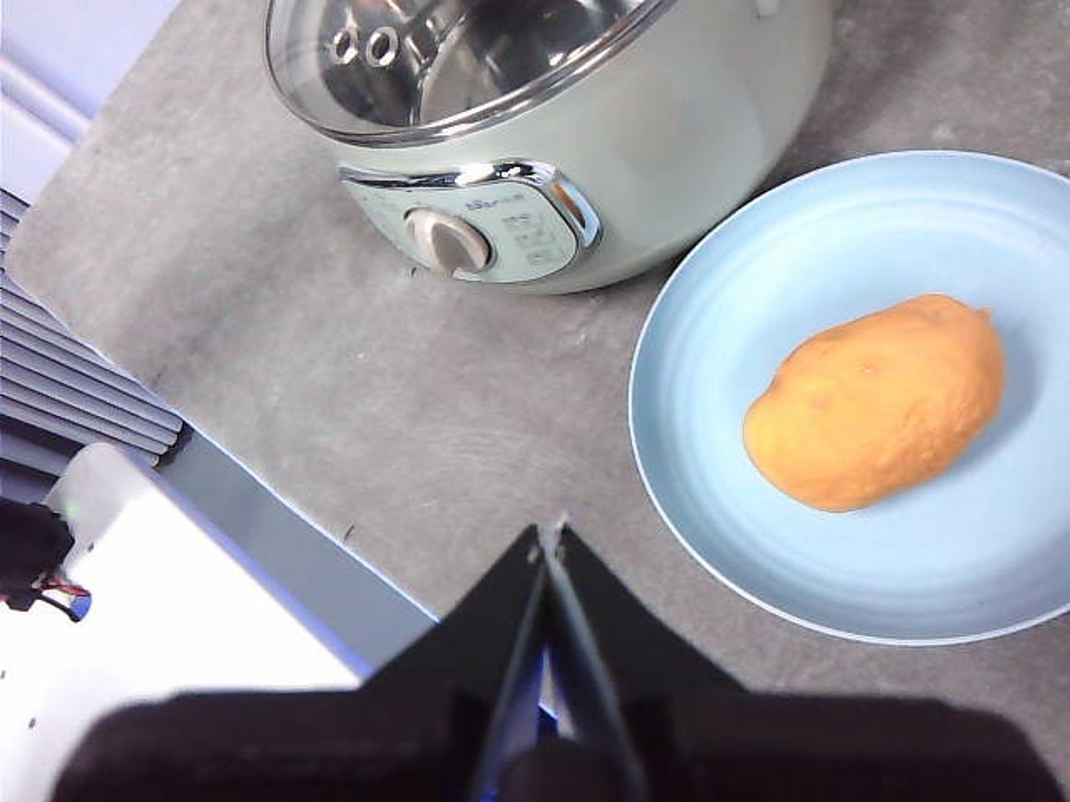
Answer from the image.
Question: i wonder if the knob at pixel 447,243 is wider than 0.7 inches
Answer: Yes.

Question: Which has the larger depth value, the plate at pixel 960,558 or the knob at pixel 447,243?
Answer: knob

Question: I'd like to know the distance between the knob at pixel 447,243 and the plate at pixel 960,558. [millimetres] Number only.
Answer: 234

